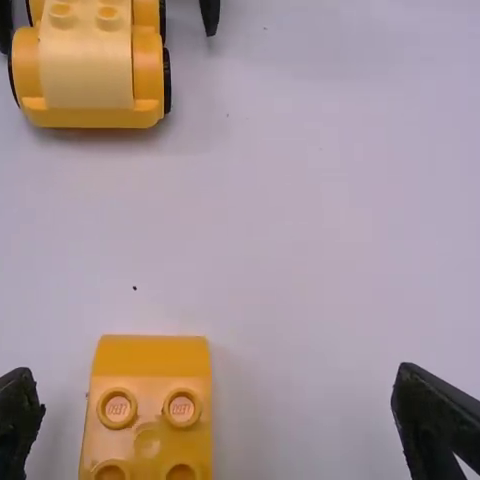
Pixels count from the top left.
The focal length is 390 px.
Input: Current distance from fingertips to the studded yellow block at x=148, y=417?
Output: 18 millimetres
